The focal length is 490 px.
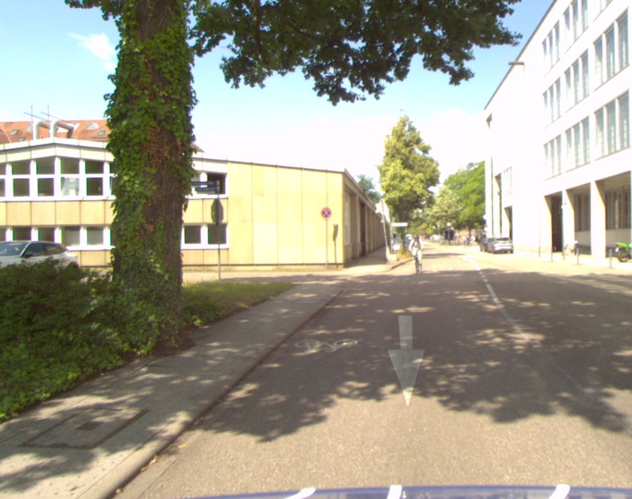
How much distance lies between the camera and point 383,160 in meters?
37.0

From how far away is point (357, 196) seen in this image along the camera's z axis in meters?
31.9

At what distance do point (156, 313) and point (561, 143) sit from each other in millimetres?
35770

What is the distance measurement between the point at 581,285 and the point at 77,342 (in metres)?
12.6

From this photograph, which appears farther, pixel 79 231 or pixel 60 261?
pixel 79 231

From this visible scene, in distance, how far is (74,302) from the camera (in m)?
6.15

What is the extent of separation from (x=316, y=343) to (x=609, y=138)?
2551cm

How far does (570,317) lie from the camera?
27.8 feet

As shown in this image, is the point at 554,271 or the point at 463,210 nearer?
the point at 554,271

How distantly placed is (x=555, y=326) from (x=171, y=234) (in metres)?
6.13

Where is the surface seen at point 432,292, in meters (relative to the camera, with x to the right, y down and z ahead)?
(3.33, 1.19, 13.40)

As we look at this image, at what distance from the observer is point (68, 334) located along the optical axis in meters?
5.91

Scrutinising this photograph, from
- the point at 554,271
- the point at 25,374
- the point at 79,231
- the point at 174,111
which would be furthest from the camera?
the point at 79,231

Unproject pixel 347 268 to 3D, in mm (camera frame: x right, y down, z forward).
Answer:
(1806, 948, 24717)

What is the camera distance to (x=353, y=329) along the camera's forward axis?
8834 millimetres

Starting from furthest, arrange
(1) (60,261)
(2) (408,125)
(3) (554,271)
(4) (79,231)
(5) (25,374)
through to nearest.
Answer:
1. (2) (408,125)
2. (4) (79,231)
3. (3) (554,271)
4. (1) (60,261)
5. (5) (25,374)

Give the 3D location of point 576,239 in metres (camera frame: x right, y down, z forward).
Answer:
(18.43, -0.70, 32.05)

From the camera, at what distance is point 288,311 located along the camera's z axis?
11204mm

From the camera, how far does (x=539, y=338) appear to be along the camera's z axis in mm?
6952

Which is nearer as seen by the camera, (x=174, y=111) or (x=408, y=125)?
(x=174, y=111)

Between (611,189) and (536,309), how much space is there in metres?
26.6

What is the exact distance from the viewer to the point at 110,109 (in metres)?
6.76

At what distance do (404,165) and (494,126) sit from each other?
2588 centimetres
